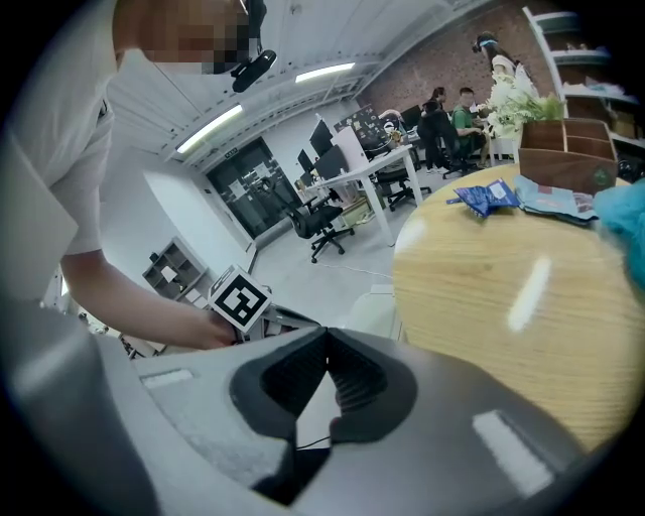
Is the spot at pixel (366, 186) nearer than 46 centimetres to the camera or not? (yes/no)
No

What's the distance to the spot at pixel (360, 131) from the camera position, in centimetres?
101 centimetres

Where along the depth axis is the spot at pixel (275, 138), counting from the camera, in centimetres?
342 centimetres

depth from camera for the spot at pixel (219, 238)
(in centimetres)
247 centimetres

